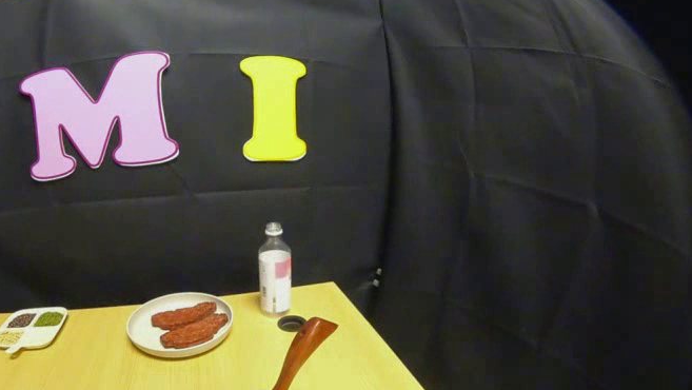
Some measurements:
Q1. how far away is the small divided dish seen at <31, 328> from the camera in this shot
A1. Roughly 399 millimetres from the viewpoint.

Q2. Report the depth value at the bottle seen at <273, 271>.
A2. Looks like 603 millimetres.

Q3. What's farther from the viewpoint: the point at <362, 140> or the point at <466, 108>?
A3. The point at <362, 140> sits farther back.

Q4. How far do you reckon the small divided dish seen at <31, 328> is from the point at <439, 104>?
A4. Just about 1152 millimetres.

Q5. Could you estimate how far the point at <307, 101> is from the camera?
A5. Roughly 868 millimetres from the viewpoint.

